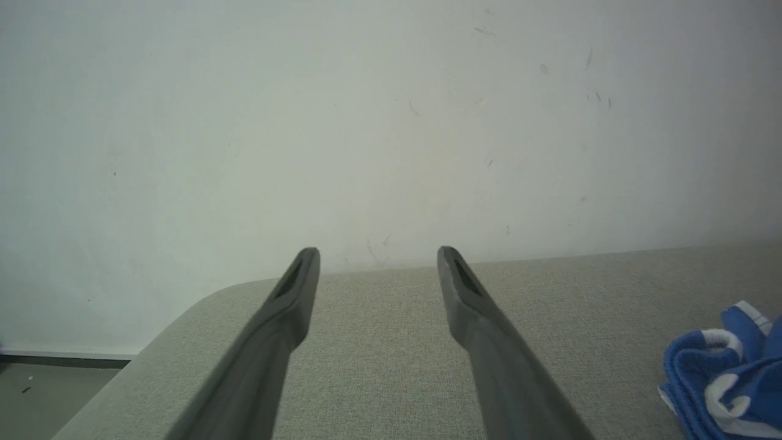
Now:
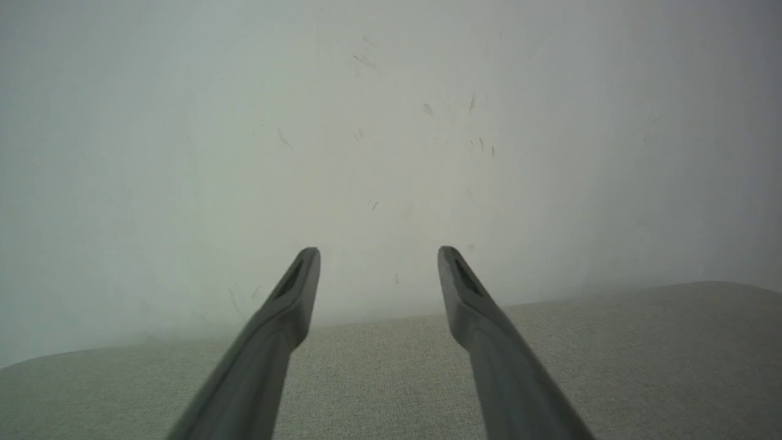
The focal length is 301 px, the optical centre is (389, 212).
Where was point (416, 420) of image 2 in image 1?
[549, 320]
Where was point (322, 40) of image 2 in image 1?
[449, 18]
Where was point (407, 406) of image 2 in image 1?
[539, 311]
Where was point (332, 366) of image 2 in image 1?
hidden
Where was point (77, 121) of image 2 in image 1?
[262, 107]
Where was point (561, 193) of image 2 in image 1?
[683, 143]
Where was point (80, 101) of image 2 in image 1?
[264, 92]
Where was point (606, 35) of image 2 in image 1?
out of view
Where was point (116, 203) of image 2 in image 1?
[289, 168]
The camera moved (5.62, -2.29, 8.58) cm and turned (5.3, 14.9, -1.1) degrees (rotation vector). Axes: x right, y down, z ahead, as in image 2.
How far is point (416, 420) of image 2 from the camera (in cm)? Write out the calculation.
Same point in image 1: (549, 320)
Lens distortion: small
Corrected for the turn = (549, 320) rotated by (-5.3, -14.9, 1.1) degrees = (461, 343)
Shift in y = 343 − 420 = -77 px
Pixels from centre = 343 − 212 = 131 px
Depth = (focal length × move down − pixels from centre × move ahead) / shift = (301 × (-2.29) − 131 × 8.58) / (-77) = (-689.29 − 1123.98) / (-77) = -1813.27 / (-77) = 23.5 cm
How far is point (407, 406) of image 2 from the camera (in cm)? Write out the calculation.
Same point in image 1: (539, 311)
Lens distortion: small
Corrected for the turn = (539, 311) rotated by (-5.3, -14.9, 1.1) degrees = (452, 335)
Shift in y = 335 − 406 = -71 px
Pixels from centre = 335 − 212 = 123 px
Depth = (focal length × move down − pixels from centre × move ahead) / shift = (301 × (-2.29) − 123 × 8.58) / (-71) = (-689.29 − 1055.34) / (-71) = -1744.63 / (-71) = 24.6 cm
